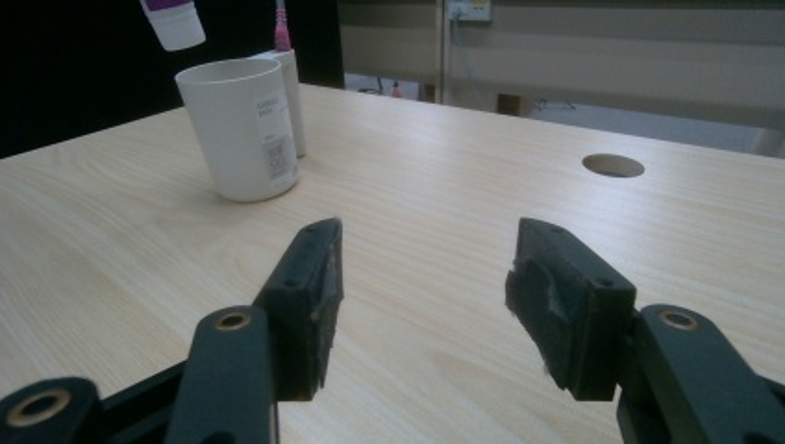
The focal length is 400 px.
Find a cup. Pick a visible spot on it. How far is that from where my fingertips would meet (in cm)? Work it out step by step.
Where the fingertips would meet: at (423, 245), depth ≈ 11.2 cm
Cup: at (237, 119), depth ≈ 28.2 cm
Ahead = object depth - fingertip depth = 28.2 - 11.2 = 17.0 cm
Right of the fingertips ≈ -11.7 cm
Down from the fingertips ≈ -7.9 cm
Straight-line distance = √(ahead² + right² + down²) = √(17.0² + (-11.7)² + (-7.9)²) = 22.1 cm
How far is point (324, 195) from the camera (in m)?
0.331
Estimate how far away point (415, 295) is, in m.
0.227
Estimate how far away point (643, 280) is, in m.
0.226
